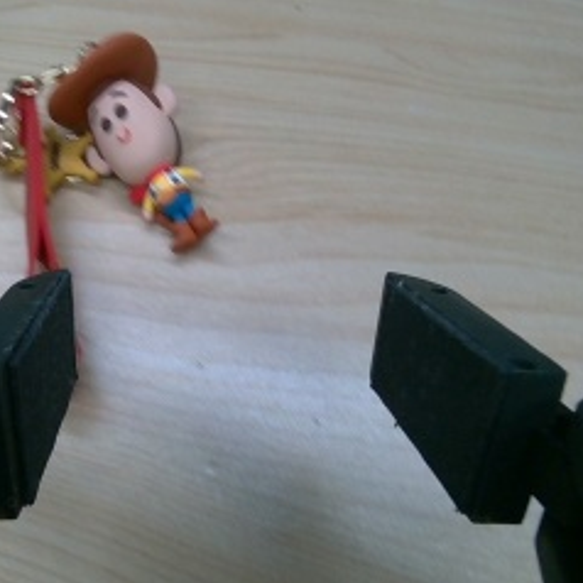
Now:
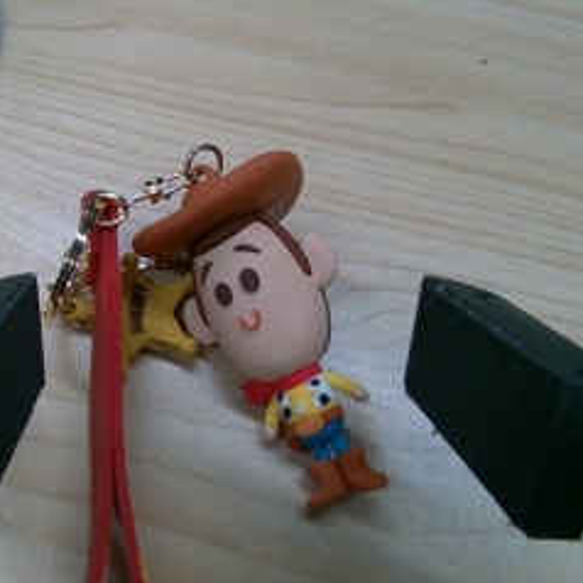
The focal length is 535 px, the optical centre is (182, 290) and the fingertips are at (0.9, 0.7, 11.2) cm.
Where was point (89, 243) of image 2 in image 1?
[17, 112]
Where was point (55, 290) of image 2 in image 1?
out of view
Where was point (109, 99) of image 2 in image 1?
[32, 49]
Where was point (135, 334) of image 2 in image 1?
[55, 171]
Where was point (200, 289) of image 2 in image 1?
[93, 131]
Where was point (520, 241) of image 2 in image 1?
[318, 105]
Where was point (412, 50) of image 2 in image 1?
[249, 4]
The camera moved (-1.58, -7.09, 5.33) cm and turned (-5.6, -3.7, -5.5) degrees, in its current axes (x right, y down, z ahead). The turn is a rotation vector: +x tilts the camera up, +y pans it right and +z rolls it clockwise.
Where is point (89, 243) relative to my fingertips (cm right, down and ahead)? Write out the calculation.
Match in image 1: (17, 112)
Lens distortion: small
With the camera's turn undone = (17, 112) rotated by (5.6, 3.7, 5.5) degrees = (69, 41)
Parallax in y = 41 − 243 = -202 px
Pixels from centre = 41 − 290 = -249 px
Depth = (focal length × move down − pixels from centre × move ahead) / parallax = (535 × (-7.09) − (-249) × 5.33) / (-202) = (-3793.15 − (-1327.17)) / (-202) = -2465.98 / (-202) = 12.2 cm
Right of the camera = (x − centre x) × depth / focal length = (89 − 182) × 12.2 / 535 = -2.1 cm
Down from the camera = (y − centre y) × depth / focal length = (243 − 290) × 12.2 / 535 = -1.1 cm
Offset = (right, down, depth) − fingertips = (-2.1, -1.1, 12.2) − (0.9, 0.7, 11.2) = (-3.0, -1.8, 1.0) cm
Would the fingertips close on that exact spot? maybe
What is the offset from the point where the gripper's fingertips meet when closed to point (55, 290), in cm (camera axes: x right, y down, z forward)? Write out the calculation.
Match in image 1: out of view, so can't triangulate
Depth by eye ≈ 12.6 cm
Right of the camera = (x − centre x) × depth / focal length = (55 − 182) × 12.6 / 535 = -3.0 cm
Down from the camera = (y − centre y) × depth / focal length = (290 − 290) × 12.6 / 535 = 0.0 cm
Offset = (right, down, depth) − fingertips = (-3.0, 0.0, 12.6) − (0.9, 0.7, 11.2) = (-3.9, -0.7, 1.4) cm
Would the fingertips close on that exact spot? no
